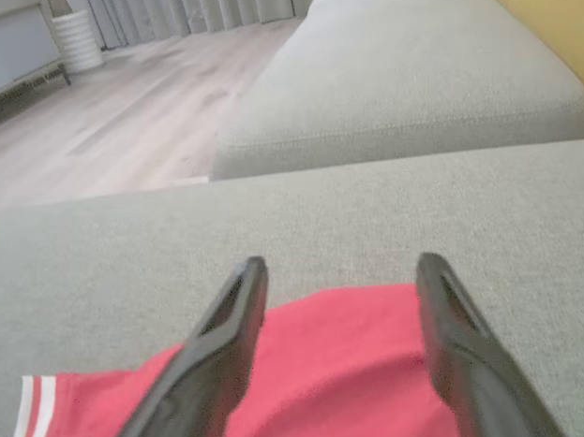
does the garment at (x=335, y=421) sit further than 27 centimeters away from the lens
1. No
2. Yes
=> 1
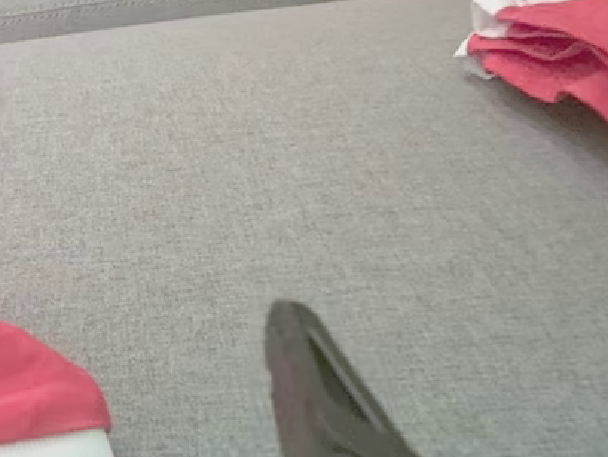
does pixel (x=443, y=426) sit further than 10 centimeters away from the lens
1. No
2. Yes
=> 2
